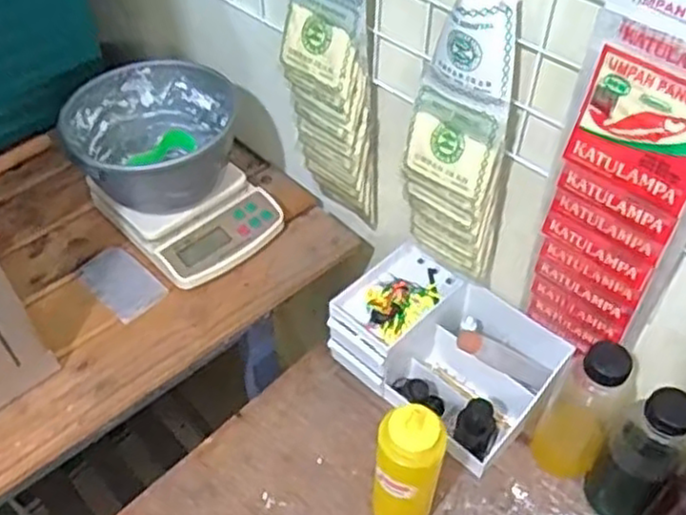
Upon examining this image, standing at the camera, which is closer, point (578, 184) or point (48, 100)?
point (578, 184)

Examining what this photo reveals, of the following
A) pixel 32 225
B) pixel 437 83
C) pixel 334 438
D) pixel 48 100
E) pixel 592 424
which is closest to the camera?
pixel 437 83

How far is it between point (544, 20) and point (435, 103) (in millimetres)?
121

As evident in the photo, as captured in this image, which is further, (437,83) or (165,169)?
(165,169)

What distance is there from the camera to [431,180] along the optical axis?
695 millimetres

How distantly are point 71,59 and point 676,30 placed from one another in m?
0.84

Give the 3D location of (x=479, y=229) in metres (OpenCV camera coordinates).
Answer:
(0.136, -0.028, 0.711)

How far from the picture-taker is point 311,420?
81.4cm

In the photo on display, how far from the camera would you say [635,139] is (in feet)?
1.72

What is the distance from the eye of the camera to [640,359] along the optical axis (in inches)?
28.39

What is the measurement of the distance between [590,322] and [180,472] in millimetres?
455

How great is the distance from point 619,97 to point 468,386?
425 mm

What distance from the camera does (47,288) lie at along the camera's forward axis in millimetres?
838

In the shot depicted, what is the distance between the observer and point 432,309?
2.643ft

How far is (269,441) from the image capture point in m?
0.80

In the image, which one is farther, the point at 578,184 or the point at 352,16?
the point at 352,16

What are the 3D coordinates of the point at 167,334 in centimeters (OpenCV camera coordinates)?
(-19.2, 8.4, 78.2)

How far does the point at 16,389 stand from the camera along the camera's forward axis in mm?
729

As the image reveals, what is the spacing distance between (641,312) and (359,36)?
36.9 cm

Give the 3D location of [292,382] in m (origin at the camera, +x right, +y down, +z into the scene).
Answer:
(-0.059, 0.148, 0.843)

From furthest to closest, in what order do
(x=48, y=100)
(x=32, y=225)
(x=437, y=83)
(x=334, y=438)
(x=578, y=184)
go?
1. (x=48, y=100)
2. (x=32, y=225)
3. (x=334, y=438)
4. (x=437, y=83)
5. (x=578, y=184)

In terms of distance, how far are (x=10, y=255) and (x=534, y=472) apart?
665 mm

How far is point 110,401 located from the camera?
73.7cm
